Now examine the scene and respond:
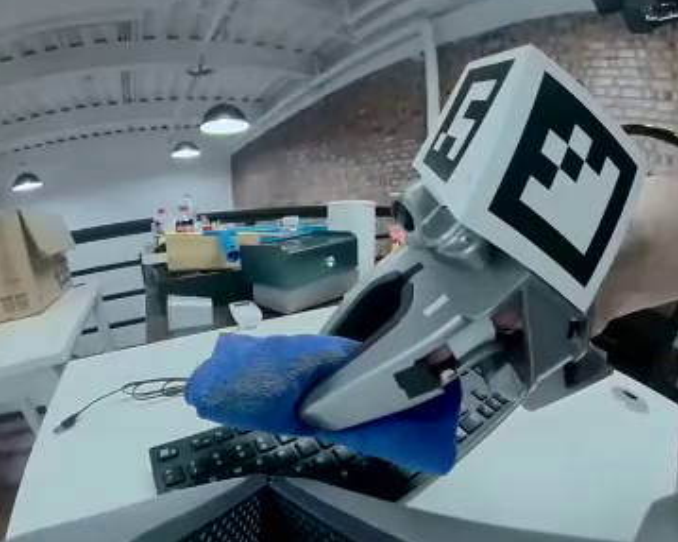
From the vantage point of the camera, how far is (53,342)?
1.207ft

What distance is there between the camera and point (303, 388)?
136mm

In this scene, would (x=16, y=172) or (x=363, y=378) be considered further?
(x=16, y=172)

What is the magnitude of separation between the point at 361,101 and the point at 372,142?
0.521m

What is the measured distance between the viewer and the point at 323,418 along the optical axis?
0.439 ft

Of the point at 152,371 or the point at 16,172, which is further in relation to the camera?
the point at 16,172

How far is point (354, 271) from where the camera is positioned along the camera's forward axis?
0.698 meters

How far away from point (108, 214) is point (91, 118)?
65.96 inches

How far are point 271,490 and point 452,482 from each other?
193mm

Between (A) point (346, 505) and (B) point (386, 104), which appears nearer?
(A) point (346, 505)

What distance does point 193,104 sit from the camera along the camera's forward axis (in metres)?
4.352

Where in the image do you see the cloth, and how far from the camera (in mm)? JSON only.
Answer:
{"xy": [259, 376], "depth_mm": 131}

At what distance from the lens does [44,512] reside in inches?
3.52

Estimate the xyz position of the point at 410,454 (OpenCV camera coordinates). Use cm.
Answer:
(4.3, 9.3, 13.3)

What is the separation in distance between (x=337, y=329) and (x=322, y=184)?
3822 mm

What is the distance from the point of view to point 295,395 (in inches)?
5.29

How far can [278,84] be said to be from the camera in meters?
4.212

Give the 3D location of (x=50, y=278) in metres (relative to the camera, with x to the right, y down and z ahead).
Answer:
(-0.878, -0.033, 0.610)
